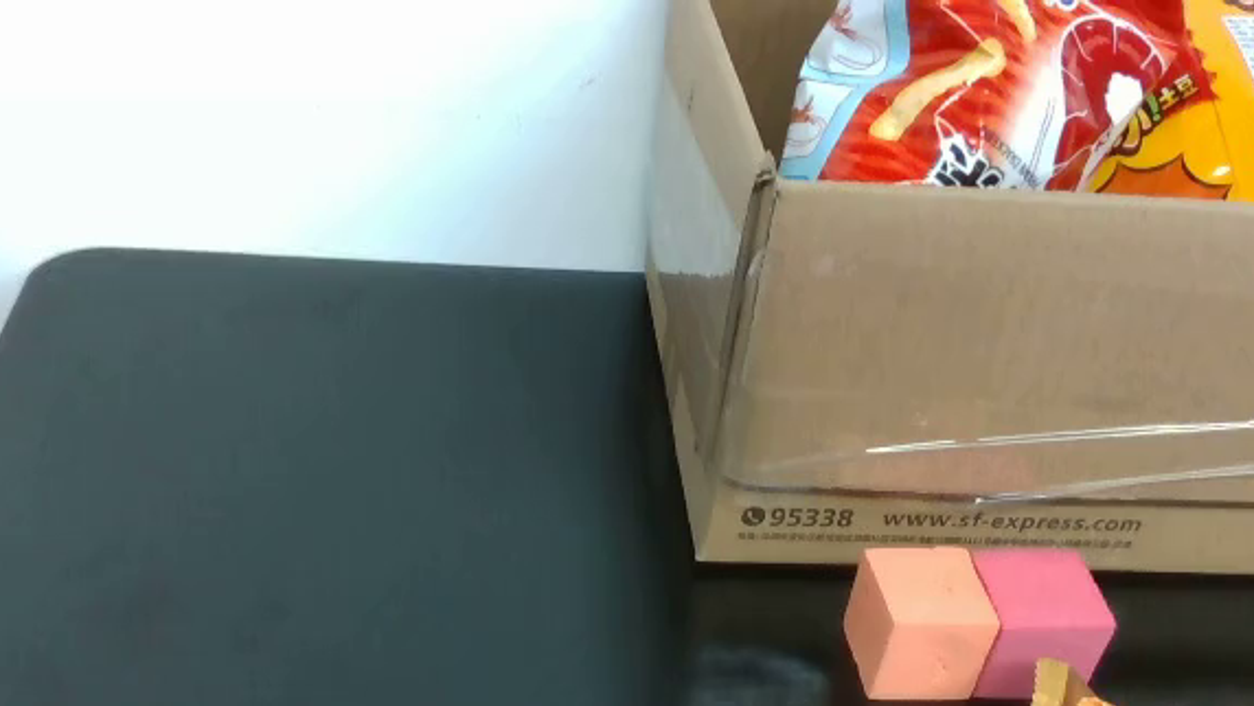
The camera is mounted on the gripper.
From the lens, the orange block at [924, 623] is about 42.0 centimetres away.
From the image, the width of the orange block at [924, 623] is estimated at 5.1 centimetres.
